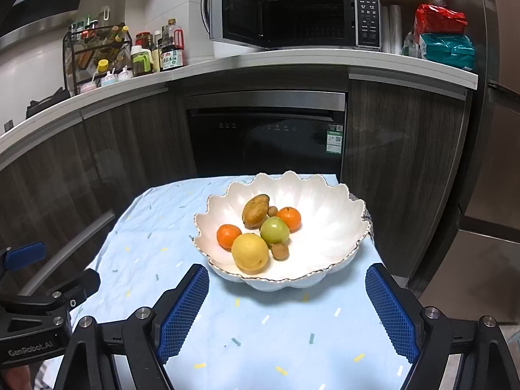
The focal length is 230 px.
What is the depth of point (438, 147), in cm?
48.6
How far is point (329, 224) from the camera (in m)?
0.414
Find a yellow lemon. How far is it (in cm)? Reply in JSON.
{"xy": [249, 252], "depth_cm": 31.0}
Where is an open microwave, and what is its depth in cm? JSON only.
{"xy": [295, 18], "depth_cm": 62.2}
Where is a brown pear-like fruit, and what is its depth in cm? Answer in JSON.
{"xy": [255, 210], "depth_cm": 41.3}
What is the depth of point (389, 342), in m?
0.224
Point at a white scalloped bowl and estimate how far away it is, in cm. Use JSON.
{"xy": [320, 222], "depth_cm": 42.7}
